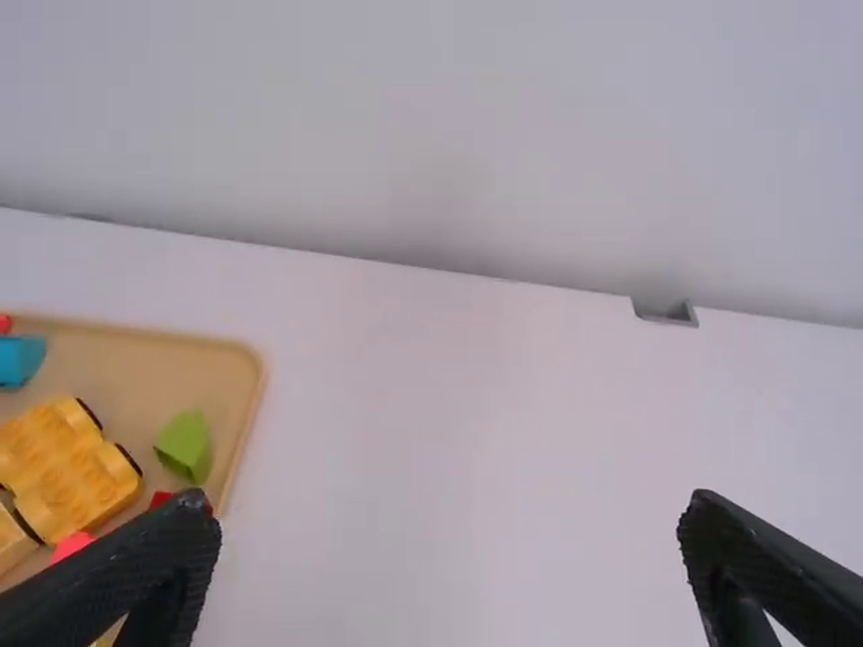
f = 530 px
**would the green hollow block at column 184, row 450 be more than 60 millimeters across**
No.

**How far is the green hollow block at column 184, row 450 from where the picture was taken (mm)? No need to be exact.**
328 millimeters.

